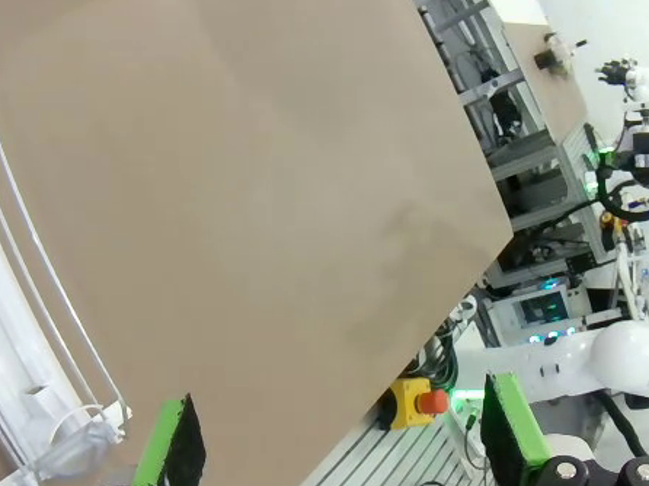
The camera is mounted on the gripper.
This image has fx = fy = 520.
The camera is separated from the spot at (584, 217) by 242.0 cm.
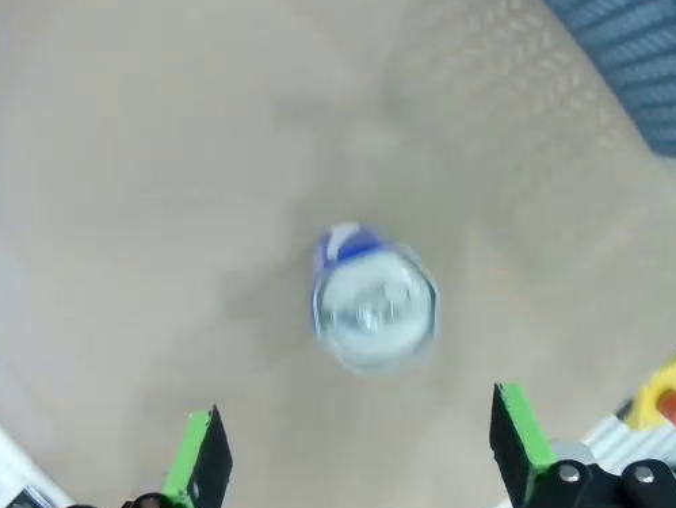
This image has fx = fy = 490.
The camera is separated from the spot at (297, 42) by 29.4 cm.
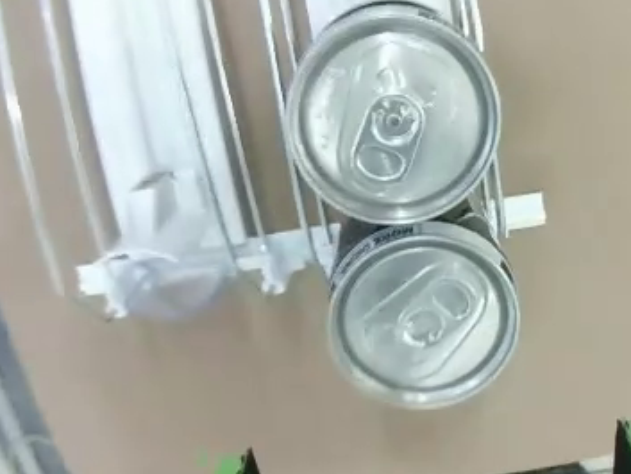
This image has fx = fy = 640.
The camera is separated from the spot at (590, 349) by 33.3 cm.
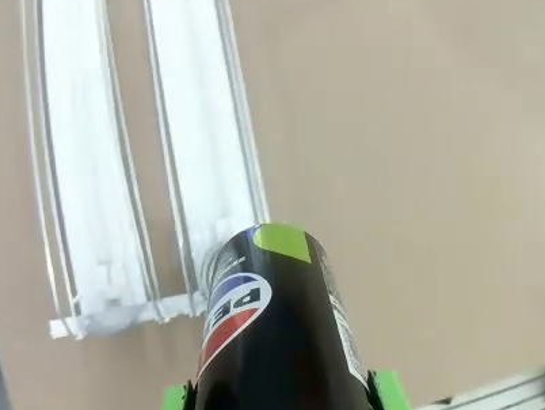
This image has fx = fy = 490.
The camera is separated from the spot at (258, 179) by 47.9 cm.
